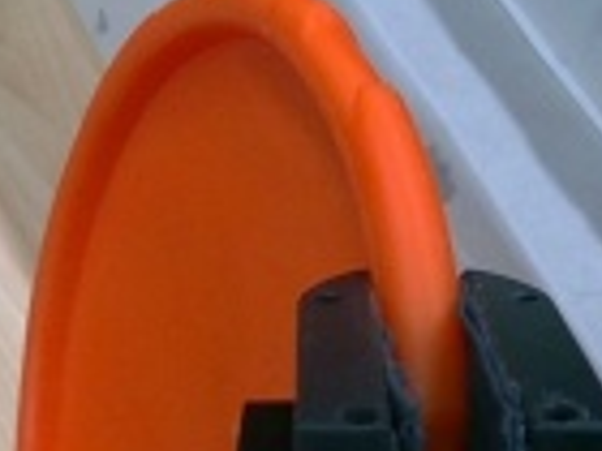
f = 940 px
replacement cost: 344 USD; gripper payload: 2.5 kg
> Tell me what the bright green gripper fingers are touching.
The gripper fingers are dark grey or black, not green, and they're at the rim of an orange object.
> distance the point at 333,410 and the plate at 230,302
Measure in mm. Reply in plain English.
As the crow flies, the point at 333,410 to the plate at 230,302 is 116 mm.
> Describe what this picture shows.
A close-up of a dark two-fingered gripper at the rim of an orange, dish-like object, with a pale wood-like surface on the left and grey and white bands on the right.
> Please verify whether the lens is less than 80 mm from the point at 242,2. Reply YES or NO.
NO
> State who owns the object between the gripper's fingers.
Can't tell from the photo.
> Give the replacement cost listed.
The replacement cost is 344 USD.
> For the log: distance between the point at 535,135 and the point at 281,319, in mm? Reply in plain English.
The distance of the point at 535,135 from the point at 281,319 is about 409 mm.
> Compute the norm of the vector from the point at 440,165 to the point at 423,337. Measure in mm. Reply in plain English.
The segment joining the point at 440,165 and the point at 423,337 has a length of 185 mm.
